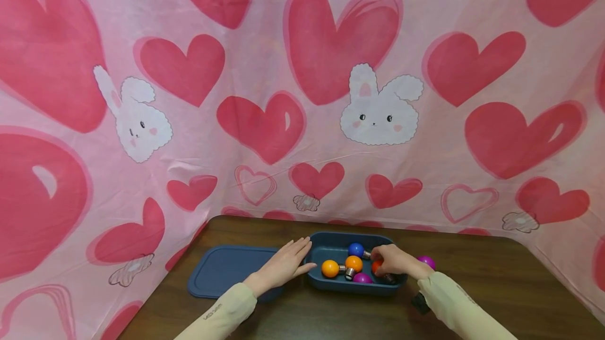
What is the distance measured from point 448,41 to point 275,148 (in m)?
0.45

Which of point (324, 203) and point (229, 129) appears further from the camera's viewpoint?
point (324, 203)

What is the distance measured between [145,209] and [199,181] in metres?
0.20

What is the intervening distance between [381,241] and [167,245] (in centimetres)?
55.4

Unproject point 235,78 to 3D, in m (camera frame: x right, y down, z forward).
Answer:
(-0.154, -0.229, 0.498)

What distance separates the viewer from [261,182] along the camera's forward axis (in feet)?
2.23

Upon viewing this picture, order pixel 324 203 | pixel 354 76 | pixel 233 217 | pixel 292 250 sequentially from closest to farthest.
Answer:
pixel 354 76, pixel 292 250, pixel 324 203, pixel 233 217

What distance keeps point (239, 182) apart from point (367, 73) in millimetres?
499

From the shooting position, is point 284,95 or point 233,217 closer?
point 284,95

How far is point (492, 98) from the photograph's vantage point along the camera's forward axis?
0.47 m

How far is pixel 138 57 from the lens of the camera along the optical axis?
0.45 meters

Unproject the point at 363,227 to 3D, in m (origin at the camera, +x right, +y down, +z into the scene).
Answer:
(0.202, 0.218, 0.732)

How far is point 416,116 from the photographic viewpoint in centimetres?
49.3

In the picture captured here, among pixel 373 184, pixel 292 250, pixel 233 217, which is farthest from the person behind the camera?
pixel 233 217

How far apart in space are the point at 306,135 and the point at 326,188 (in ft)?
0.66

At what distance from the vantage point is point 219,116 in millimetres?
538

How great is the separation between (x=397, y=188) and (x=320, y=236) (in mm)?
273

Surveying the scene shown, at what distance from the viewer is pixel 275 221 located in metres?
0.80

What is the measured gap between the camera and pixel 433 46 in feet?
1.39

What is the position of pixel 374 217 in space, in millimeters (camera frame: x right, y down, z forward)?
(224, 169, 691)

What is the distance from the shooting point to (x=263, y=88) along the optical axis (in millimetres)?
539

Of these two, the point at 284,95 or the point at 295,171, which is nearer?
the point at 284,95

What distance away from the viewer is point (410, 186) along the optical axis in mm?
606
